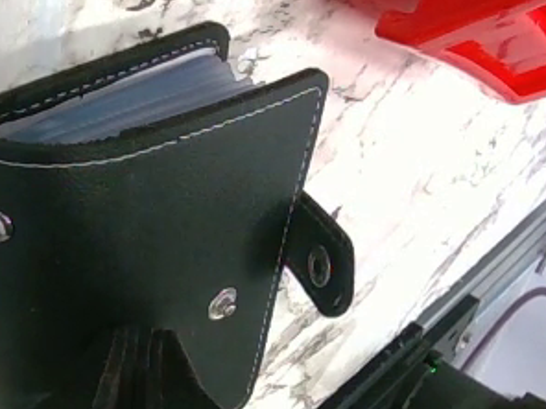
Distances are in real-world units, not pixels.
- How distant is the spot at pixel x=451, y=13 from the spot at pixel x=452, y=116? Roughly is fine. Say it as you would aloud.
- seventeen centimetres
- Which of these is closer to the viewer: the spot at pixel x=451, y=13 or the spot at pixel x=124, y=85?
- the spot at pixel x=124, y=85
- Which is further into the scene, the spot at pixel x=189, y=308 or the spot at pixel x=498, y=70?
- the spot at pixel x=498, y=70
